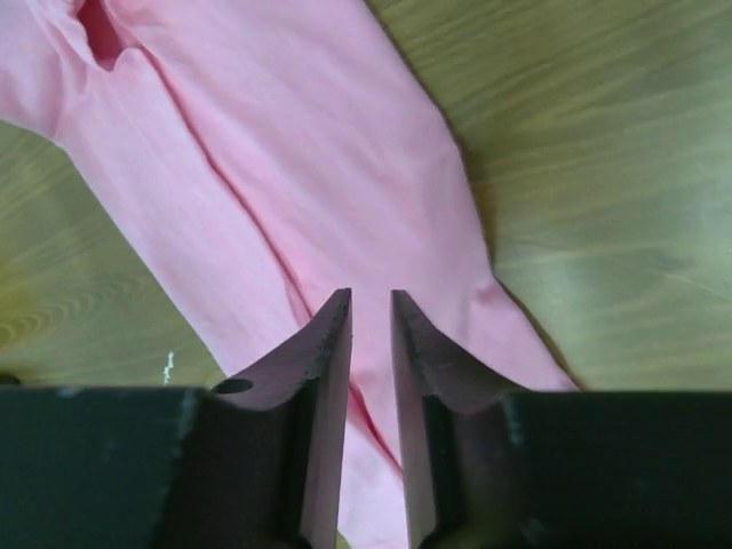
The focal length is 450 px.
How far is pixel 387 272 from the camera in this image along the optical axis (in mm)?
251

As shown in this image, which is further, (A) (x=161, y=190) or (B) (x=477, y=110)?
(A) (x=161, y=190)

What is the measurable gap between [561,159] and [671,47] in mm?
57

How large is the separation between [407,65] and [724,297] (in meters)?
0.182

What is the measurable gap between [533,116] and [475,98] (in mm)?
28

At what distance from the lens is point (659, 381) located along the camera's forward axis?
0.210 metres

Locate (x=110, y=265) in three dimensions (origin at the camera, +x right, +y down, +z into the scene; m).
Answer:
(-0.217, 0.006, 0.344)

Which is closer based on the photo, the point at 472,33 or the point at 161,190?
the point at 472,33

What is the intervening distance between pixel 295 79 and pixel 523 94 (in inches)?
4.80

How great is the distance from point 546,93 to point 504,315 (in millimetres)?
110

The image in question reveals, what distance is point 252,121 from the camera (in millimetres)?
255

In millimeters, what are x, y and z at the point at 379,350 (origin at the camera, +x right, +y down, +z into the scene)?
(2, 56, 263)

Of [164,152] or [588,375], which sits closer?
[588,375]

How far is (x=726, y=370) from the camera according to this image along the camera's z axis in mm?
196

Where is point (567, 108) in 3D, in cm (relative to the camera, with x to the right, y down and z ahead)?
(8.5, -6.7, 19.1)

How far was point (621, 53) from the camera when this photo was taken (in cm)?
17.8

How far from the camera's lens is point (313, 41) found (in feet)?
0.746

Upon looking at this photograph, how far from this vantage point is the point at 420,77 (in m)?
0.213

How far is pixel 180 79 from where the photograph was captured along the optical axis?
263mm

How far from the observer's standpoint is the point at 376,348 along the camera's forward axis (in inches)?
10.38

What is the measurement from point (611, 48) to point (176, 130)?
246 millimetres
